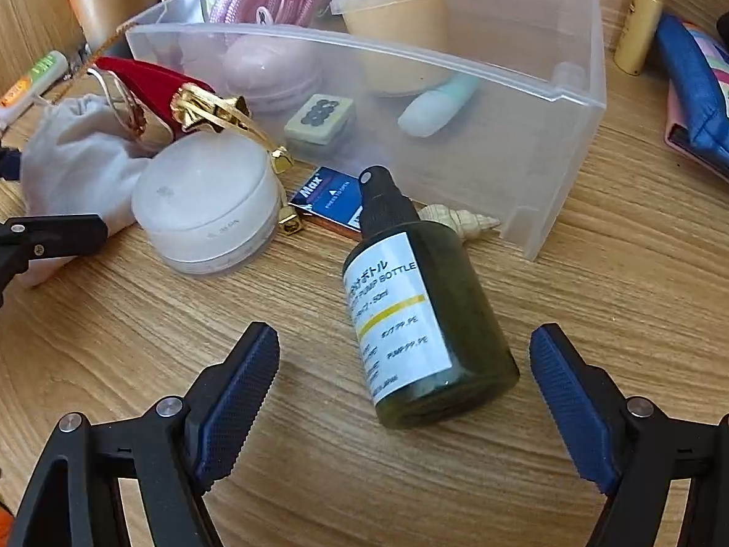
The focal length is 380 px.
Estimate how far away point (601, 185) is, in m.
0.186
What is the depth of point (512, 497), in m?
0.096
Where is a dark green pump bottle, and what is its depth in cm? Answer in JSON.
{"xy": [427, 315], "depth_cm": 9.3}
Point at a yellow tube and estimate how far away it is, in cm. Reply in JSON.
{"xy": [643, 18], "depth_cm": 23.3}
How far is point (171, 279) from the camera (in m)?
0.142
